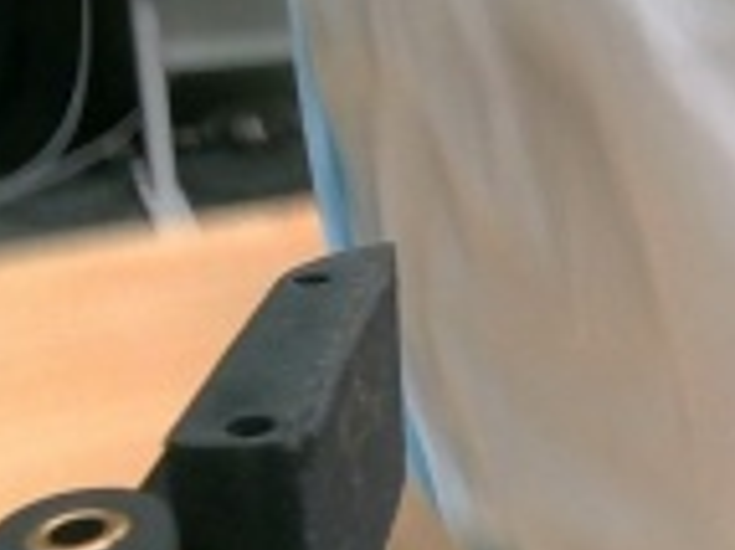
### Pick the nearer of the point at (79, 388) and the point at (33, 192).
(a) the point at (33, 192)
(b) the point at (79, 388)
b

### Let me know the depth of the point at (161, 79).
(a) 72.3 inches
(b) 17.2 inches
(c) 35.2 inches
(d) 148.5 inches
a

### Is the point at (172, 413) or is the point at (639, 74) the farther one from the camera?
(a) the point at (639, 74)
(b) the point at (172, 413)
b

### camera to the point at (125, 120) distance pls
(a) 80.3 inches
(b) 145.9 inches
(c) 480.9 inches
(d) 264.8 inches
a

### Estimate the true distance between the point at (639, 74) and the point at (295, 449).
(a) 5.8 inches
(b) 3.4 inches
b

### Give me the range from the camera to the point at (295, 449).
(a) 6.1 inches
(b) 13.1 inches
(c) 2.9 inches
c

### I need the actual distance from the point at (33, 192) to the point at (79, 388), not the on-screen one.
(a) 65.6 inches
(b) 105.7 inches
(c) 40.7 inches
a

